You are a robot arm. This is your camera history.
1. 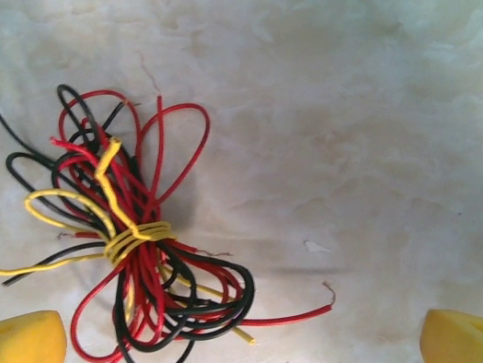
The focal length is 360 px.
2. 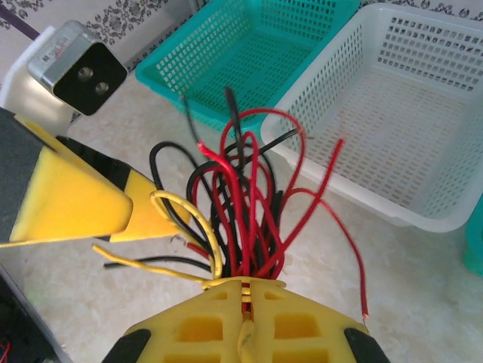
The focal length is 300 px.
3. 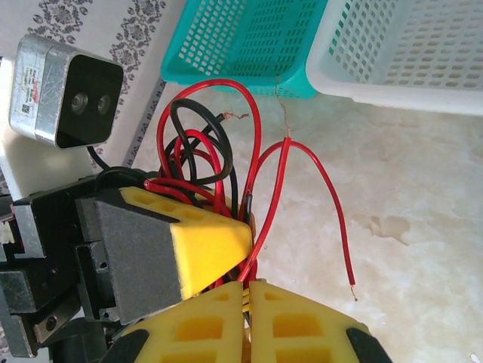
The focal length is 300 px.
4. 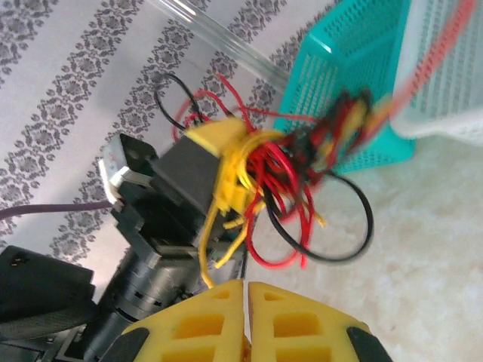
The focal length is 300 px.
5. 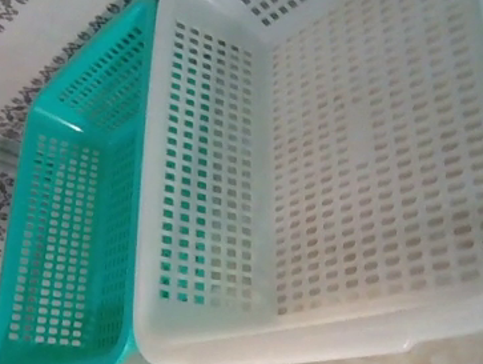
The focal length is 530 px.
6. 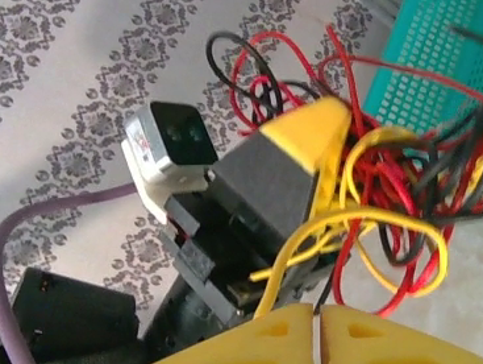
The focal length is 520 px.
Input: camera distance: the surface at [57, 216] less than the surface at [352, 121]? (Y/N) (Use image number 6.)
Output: N.
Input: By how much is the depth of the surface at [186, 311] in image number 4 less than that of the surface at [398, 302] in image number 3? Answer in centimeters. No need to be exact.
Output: 22
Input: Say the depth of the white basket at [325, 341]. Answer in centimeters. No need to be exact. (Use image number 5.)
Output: 24
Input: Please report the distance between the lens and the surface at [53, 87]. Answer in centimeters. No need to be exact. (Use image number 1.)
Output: 27
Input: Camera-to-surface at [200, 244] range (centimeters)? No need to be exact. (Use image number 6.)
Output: 24
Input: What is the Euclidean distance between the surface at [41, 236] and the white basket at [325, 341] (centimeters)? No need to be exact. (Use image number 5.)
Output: 44
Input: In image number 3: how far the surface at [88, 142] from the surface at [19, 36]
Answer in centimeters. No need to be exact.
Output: 53
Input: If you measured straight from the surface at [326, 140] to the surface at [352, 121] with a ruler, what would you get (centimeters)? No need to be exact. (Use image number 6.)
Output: 2
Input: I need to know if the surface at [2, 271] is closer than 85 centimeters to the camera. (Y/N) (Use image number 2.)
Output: Y.
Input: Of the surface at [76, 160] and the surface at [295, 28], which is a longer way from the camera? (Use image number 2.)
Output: surface at [295, 28]
